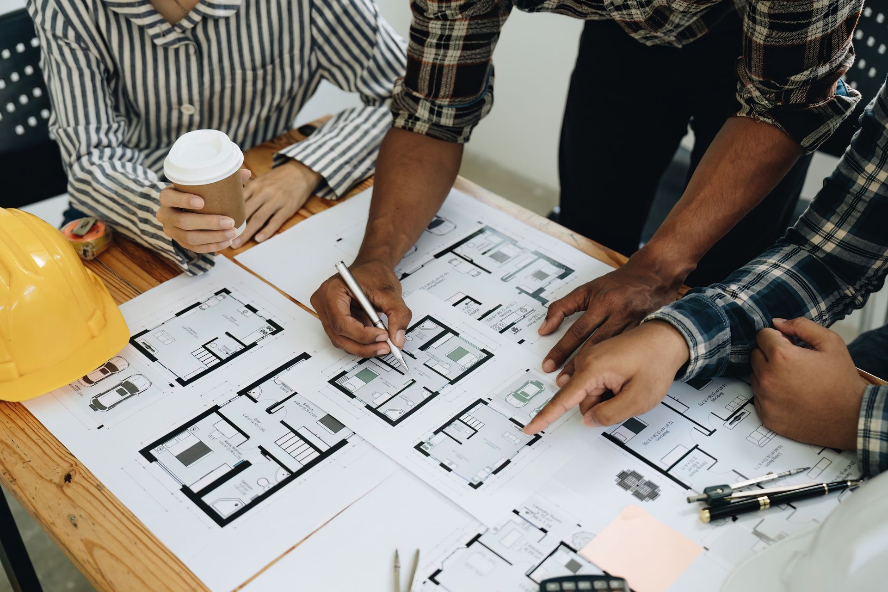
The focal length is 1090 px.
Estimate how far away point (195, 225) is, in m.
1.248
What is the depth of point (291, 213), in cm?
142.5
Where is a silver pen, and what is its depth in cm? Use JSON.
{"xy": [368, 309], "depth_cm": 120.7}
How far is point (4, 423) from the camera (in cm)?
113.0
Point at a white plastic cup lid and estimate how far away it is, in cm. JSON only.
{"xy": [201, 158], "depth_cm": 115.6}
